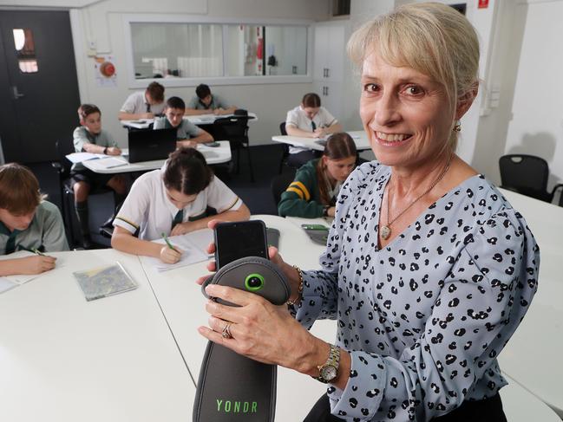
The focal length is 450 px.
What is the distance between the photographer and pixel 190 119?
19.3 feet

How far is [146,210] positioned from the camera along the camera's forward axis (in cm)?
239

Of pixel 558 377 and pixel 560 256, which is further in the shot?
pixel 560 256

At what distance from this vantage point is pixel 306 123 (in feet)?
18.1

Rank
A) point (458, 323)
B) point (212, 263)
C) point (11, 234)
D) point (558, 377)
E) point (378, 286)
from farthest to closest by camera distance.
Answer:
point (11, 234) > point (558, 377) > point (212, 263) > point (378, 286) > point (458, 323)

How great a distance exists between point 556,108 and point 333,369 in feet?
15.9

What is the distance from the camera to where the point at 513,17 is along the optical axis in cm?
477

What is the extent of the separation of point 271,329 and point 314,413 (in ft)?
1.62

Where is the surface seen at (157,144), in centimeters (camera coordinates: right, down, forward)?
(-108, -58, 387)

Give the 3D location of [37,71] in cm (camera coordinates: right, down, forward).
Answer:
(-341, -195, 624)

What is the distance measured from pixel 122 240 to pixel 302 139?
3.26 meters

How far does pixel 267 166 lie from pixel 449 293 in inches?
240

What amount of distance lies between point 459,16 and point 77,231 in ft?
13.8

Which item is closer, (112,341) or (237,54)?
(112,341)

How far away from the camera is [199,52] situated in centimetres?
738

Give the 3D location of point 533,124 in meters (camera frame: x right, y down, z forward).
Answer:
(2.71, -0.93, 4.80)

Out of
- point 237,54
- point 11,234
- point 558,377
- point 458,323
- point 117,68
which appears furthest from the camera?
point 237,54

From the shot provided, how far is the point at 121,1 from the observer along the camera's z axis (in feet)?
20.9

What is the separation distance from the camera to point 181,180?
2232 mm

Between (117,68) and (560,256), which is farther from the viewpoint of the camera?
(117,68)

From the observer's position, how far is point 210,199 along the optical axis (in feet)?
8.54

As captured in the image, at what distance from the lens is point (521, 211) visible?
2.81m

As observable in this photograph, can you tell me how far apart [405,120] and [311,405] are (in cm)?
85
